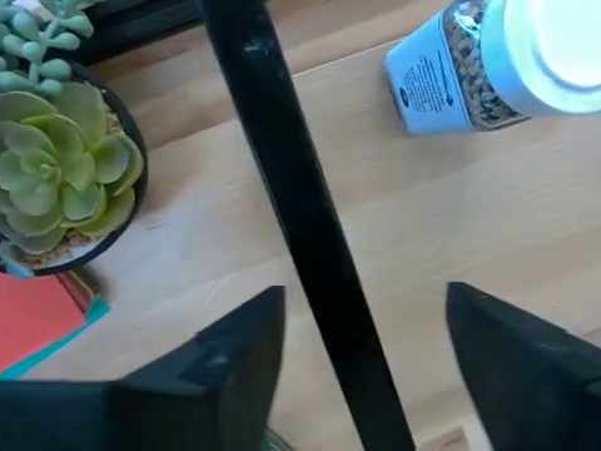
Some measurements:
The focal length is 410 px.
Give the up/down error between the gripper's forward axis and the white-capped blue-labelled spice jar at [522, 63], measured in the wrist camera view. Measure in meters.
A correction of 0.060m up.
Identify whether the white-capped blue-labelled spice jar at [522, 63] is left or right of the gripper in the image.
Right, that's it.
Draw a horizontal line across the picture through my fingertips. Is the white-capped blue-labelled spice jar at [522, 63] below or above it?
The white-capped blue-labelled spice jar at [522, 63] appears above the fingertips in the picture.
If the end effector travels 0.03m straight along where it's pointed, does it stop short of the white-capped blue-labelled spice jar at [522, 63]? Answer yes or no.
no
